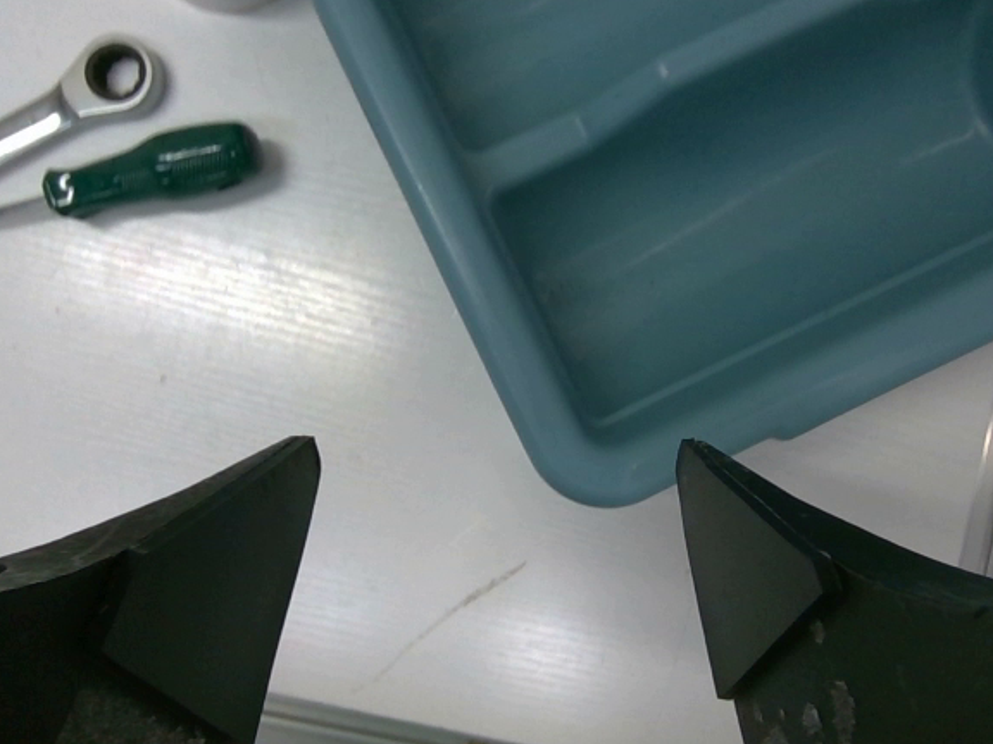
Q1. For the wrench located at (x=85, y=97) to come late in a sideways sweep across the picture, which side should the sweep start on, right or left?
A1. Right.

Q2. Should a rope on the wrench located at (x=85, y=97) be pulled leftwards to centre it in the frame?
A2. No.

